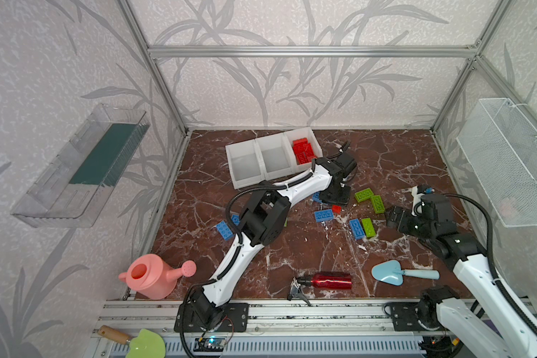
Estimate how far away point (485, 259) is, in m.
0.529
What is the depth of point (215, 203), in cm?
98.7
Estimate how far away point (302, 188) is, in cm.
65.0
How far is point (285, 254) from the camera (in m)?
0.870
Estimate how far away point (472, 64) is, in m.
0.980
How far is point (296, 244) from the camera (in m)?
0.891
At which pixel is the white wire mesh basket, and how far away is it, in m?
(515, 181), 0.802 m
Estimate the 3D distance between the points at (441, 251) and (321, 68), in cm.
75.4
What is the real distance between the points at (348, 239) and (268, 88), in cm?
67.1
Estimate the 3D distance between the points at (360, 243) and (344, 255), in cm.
7.2
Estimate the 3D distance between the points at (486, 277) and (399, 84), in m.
0.797
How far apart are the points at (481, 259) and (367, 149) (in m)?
0.673
